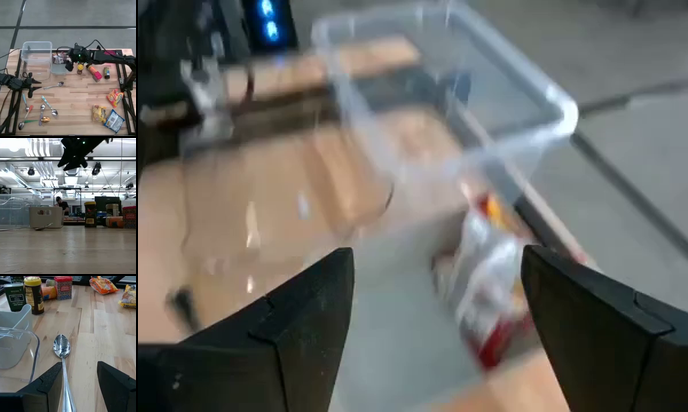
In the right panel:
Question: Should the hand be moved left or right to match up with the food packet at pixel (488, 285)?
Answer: right

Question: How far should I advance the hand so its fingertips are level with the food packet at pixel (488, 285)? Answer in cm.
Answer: approximately 14.7 centimetres

